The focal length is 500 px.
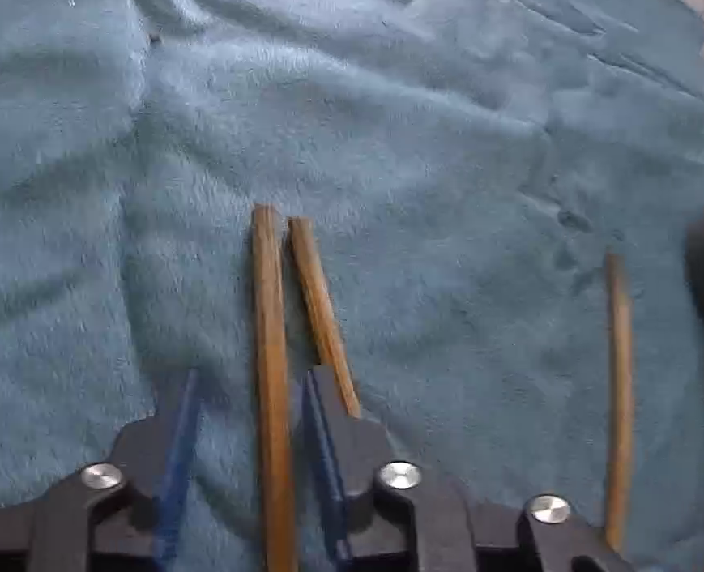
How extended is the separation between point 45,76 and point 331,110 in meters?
0.103

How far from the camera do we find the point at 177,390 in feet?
0.358

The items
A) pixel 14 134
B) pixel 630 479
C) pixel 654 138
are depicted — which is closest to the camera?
pixel 14 134

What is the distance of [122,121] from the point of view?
5.53 inches

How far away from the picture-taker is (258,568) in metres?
0.116

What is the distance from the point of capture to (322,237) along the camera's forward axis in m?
0.153

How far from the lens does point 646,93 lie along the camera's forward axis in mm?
268

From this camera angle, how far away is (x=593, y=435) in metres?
0.169

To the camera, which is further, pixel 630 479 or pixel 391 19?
pixel 391 19

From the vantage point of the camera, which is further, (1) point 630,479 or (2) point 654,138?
(2) point 654,138

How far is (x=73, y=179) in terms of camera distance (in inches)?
5.09

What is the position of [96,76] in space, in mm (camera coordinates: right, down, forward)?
(-85, -72, 142)

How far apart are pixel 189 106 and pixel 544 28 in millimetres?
213

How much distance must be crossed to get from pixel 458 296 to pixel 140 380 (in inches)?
4.03

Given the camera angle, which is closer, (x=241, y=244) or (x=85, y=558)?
(x=85, y=558)

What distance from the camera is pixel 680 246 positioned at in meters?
0.228

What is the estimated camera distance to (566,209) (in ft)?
0.648

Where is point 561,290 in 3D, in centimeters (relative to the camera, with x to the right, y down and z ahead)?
(8.2, 0.3, 18.2)

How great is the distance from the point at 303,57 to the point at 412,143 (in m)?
0.052

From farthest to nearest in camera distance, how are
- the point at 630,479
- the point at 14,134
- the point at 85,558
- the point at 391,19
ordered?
the point at 391,19, the point at 630,479, the point at 14,134, the point at 85,558

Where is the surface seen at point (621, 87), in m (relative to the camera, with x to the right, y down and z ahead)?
(0.172, -0.114, 0.256)

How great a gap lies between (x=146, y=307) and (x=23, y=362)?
0.124ft

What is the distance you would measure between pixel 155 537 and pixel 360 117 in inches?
5.93
